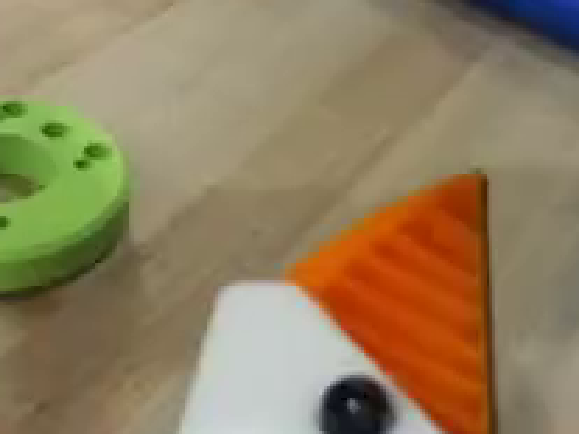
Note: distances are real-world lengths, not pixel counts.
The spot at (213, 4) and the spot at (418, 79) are 11 cm apart.
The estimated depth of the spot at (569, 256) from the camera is 42 cm.
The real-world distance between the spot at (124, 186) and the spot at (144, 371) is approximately 7 cm.
